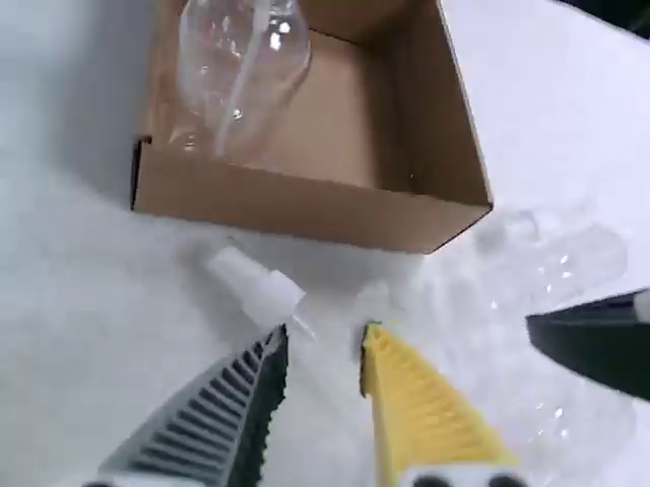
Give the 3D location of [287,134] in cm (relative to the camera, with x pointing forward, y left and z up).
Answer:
(25.3, 2.1, 6.1)

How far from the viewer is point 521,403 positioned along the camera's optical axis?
240 mm

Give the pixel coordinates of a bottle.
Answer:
(244, 60)

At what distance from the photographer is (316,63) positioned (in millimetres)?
288

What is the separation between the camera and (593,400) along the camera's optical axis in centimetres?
26.1

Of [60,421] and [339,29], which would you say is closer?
[60,421]

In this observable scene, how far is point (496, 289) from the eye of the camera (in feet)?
0.886

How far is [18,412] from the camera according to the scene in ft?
0.502

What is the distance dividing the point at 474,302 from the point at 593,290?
0.098 m

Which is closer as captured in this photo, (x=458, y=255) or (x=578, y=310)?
(x=578, y=310)

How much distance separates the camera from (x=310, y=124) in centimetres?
26.3

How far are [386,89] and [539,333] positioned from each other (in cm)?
18.0

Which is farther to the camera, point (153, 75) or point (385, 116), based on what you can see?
point (385, 116)

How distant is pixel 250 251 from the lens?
0.217m

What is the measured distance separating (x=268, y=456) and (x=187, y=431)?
106mm

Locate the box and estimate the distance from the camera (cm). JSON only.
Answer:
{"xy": [305, 203], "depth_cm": 20.4}

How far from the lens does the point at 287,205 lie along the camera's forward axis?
0.675ft

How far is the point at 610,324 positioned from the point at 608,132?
0.925 ft

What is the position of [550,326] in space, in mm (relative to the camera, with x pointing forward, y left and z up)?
(199, -98, -35)
